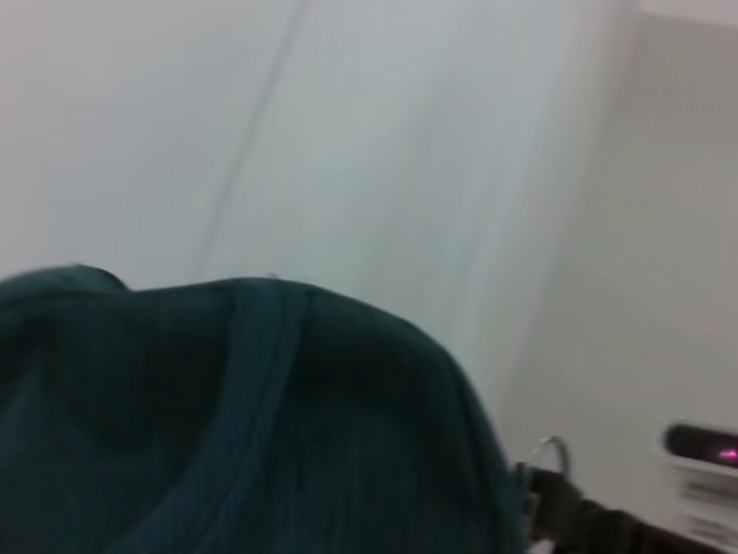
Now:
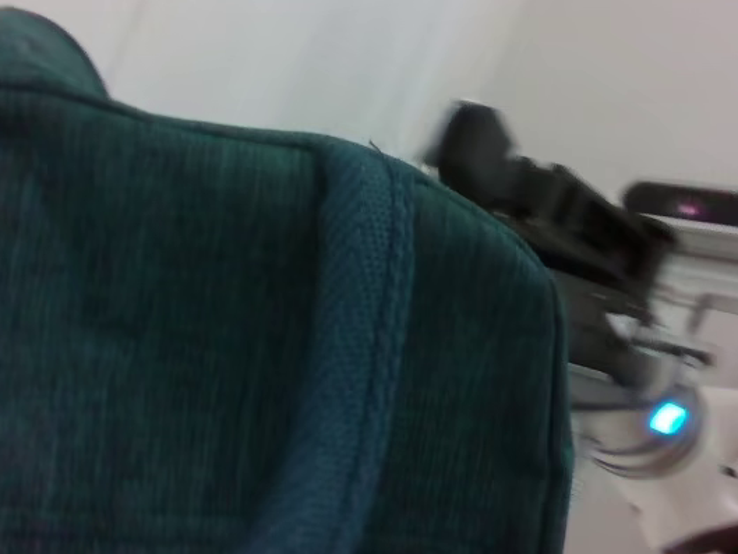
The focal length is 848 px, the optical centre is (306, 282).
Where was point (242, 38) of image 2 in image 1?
[284, 247]
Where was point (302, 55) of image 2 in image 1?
[340, 258]
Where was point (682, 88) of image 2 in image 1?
[721, 272]
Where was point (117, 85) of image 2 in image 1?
hidden
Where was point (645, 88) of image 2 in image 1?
[683, 274]
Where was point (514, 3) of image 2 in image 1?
[545, 202]
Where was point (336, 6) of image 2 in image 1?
[370, 215]
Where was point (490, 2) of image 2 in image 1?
[520, 202]
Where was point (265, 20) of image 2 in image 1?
[305, 231]
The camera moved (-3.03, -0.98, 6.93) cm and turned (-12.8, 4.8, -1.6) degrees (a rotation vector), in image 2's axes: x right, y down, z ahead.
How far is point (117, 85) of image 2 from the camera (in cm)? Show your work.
Same point in image 1: hidden, so can't triangulate
Depth ≈ 59.8 cm
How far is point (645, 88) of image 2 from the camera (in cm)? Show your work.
Same point in image 1: (683, 274)
Lens distortion: small
With the camera's turn undone = (683, 274) rotated by (12.8, -4.8, 1.6) degrees = (612, 94)
Disparity in x = 612 - 645 = -33 px
Pixels from centre = 612 - 306 = 306 px
Depth = (focal length · move right - pixels from centre · move ahead) / disparity = (848 · (-3.03) - 306 · 6.93) / (-33) = (-2569.44 - 2120.58) / (-33) = -4690.02 / (-33) = 142.1 cm
